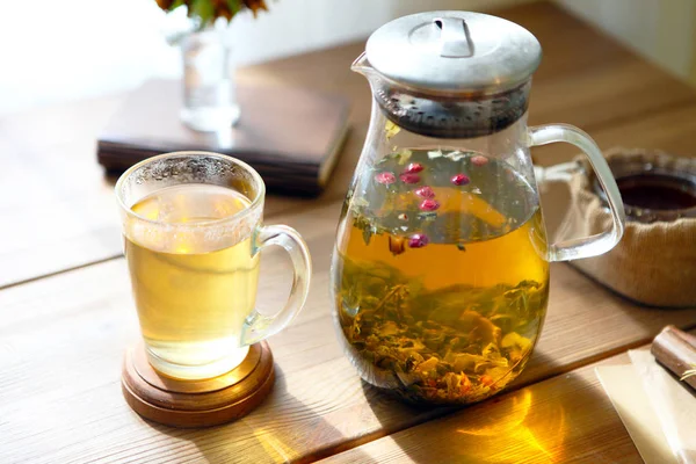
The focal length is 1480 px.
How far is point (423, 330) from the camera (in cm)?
78.2
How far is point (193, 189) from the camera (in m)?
0.837
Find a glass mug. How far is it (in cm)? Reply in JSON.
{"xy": [202, 261], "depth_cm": 78.6}
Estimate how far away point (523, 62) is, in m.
0.738
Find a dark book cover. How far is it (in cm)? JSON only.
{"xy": [255, 138], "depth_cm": 103.6}
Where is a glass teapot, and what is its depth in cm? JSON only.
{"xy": [450, 210], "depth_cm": 78.0}
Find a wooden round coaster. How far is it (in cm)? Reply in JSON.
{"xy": [197, 392], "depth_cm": 82.4}
